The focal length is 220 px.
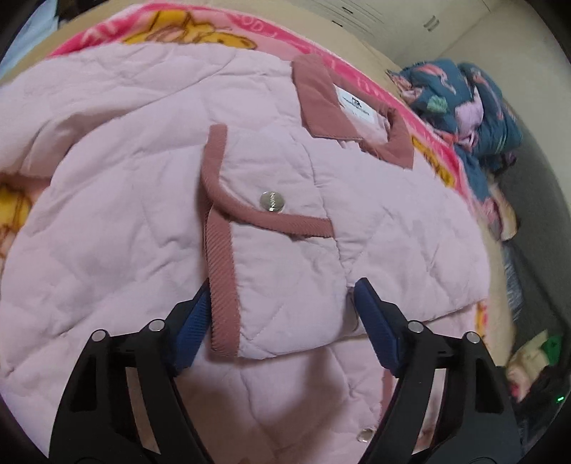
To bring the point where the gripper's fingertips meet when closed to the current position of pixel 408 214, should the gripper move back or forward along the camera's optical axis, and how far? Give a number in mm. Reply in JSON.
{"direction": "forward", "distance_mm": 42}

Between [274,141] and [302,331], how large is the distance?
0.120 m

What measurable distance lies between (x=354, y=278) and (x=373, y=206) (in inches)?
2.37

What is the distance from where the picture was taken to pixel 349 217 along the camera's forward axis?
13.8 cm

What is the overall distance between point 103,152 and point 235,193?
0.097 metres

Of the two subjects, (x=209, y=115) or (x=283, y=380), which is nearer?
(x=283, y=380)

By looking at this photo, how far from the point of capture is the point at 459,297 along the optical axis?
173 millimetres

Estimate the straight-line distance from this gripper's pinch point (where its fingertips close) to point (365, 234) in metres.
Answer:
0.061

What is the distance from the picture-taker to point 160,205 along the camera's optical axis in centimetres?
11.5

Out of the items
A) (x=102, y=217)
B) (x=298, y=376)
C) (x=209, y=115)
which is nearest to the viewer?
(x=102, y=217)

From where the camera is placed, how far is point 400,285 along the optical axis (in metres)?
0.138

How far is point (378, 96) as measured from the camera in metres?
0.424

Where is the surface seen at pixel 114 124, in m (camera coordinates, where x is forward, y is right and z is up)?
(0.108, -0.121, 0.073)

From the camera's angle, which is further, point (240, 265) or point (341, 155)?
point (341, 155)

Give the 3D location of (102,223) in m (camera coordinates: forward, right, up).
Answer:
(0.091, -0.101, 0.002)

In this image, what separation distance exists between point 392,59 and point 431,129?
2118 mm

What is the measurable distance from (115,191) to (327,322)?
14.0 cm

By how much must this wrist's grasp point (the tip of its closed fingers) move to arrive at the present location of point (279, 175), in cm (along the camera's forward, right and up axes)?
(0.3, -0.4, 6.7)

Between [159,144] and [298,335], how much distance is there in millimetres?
145

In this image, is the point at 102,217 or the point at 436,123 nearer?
the point at 102,217

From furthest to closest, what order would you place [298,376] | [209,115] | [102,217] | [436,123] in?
[436,123], [209,115], [298,376], [102,217]

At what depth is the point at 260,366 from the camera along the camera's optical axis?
0.347 feet

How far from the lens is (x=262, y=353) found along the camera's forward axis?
0.090 m

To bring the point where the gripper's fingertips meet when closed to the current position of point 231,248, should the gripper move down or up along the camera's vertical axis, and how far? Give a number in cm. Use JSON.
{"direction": "up", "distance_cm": 2.5}

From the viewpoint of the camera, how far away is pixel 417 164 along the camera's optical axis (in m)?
0.306

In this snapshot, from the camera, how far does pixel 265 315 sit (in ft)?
0.307

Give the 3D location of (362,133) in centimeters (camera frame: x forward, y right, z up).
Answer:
(25.9, 10.1, 12.3)
